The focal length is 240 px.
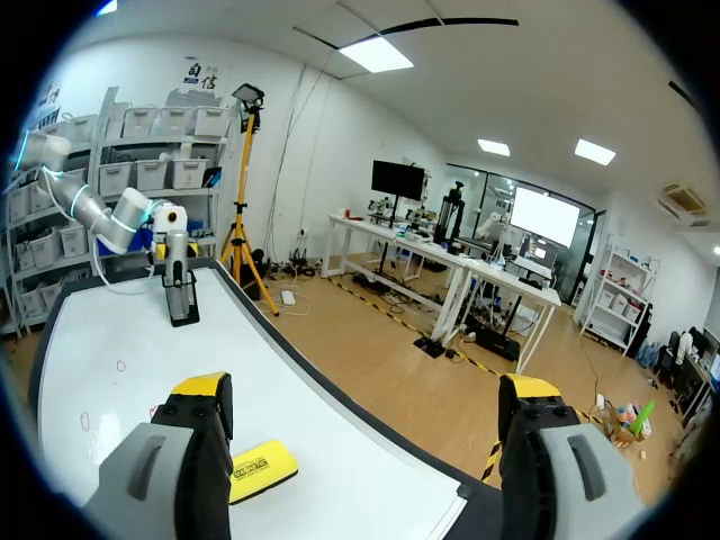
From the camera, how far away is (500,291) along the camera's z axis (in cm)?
286.7

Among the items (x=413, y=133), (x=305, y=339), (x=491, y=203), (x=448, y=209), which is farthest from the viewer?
(x=491, y=203)

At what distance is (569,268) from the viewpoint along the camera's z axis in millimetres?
3814

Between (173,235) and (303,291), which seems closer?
(173,235)

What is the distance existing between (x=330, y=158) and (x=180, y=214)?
2867 mm

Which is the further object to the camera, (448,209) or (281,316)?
(448,209)

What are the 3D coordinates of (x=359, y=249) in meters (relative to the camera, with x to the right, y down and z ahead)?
(-0.109, -0.433, 3.924)

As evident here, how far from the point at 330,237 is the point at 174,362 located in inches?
98.70

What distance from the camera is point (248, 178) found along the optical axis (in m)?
2.169

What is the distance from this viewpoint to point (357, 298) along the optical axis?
2.472 m

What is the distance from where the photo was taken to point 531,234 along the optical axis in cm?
167.9

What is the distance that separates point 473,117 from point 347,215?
8.640 feet

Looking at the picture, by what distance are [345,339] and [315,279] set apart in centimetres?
110.2

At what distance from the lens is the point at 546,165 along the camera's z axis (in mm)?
3339

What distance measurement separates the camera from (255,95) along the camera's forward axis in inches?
46.79

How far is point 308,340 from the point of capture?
66.22 inches

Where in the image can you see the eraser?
(261, 467)

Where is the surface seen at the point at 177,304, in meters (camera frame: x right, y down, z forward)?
(-0.392, 0.060, 0.375)
